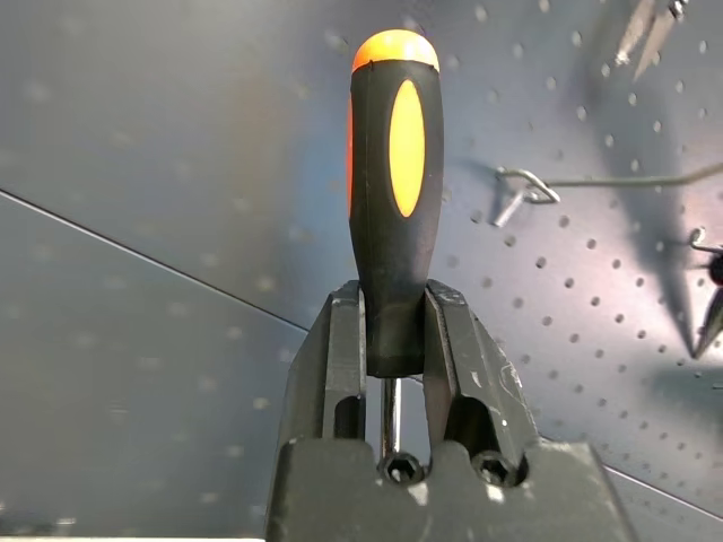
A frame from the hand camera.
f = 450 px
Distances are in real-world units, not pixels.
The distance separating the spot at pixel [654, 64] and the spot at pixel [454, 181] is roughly 5.1 inches.
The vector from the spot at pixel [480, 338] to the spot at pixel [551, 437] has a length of 8.3 inches.
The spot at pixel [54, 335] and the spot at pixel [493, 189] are 7.5 inches apart.
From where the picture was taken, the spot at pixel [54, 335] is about 6.2 inches away.
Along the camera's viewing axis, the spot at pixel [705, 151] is 10.1 inches out.
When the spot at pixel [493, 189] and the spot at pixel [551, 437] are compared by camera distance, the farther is the spot at pixel [551, 437].
